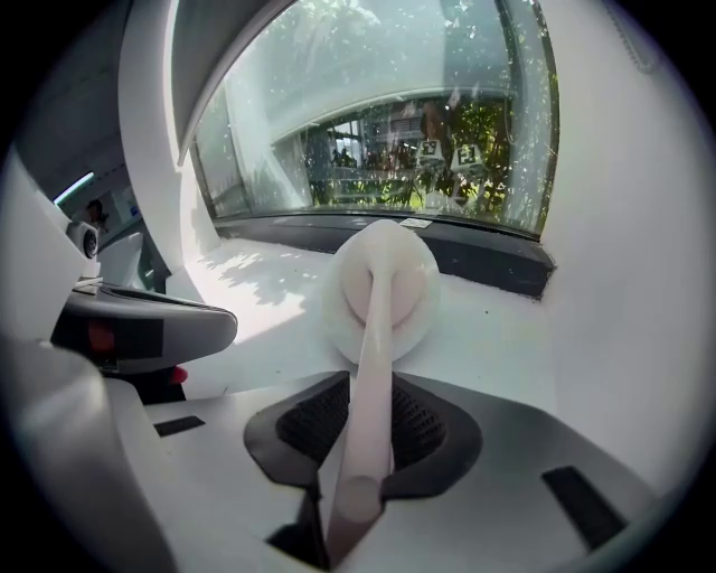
1. I'd like the distance from the camera to the point at (218, 365).
[1] 0.06 m
[2] 0.14 m
2
2. Distance from the point at (218, 365) to the point at (316, 191)?
[1] 0.60 m
[2] 0.37 m
1
3. Is the point at (273, 284) further back in the scene than the point at (469, 340)?
[1] Yes
[2] No
1
4. What's the camera depth reading for the point at (446, 366)?
[1] 0.12 m
[2] 0.06 m
[3] 0.04 m
[4] 0.21 m
1
5. What's nearer the camera in this picture, the point at (411, 293) or the point at (316, 191)?
[1] the point at (411, 293)
[2] the point at (316, 191)
1
6. how far is it the point at (469, 340) to the point at (411, 293)
[1] 0.07 m
[2] 0.25 m
[3] 0.13 m
1
7. Are the camera and the point at (471, 178) separated by more than 0.1 m?
[1] No
[2] Yes
2
